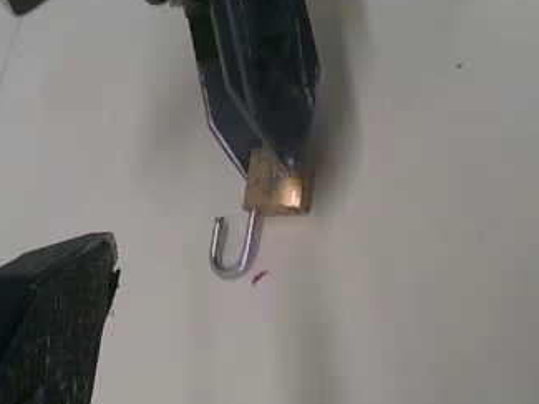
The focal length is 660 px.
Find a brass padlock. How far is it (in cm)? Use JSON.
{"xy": [279, 191], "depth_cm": 21.6}
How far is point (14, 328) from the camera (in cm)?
6.6
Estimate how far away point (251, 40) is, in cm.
19.6
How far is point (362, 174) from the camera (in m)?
0.22
